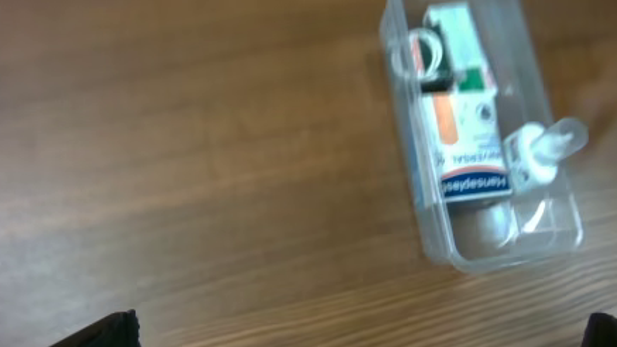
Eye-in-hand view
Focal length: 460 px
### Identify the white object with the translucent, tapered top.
It looks like a small plastic dropper or squeeze bottle with a clear cap.

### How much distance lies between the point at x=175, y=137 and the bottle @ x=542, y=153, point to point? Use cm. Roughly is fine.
I'd say 36 cm.

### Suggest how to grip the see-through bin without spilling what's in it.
Grip a side wall gently and keep it level.

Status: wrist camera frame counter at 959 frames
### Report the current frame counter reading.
959 frames

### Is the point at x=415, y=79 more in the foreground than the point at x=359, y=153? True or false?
true

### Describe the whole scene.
A clear plastic bin sits on a brown wooden surface near the upper right of the view. It holds some small boxes, a white bottle and a looped white item. Dark gripper tips show at the bottom corners, and most of the surface is bare.

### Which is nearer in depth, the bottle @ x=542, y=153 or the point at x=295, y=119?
The bottle @ x=542, y=153, I think.

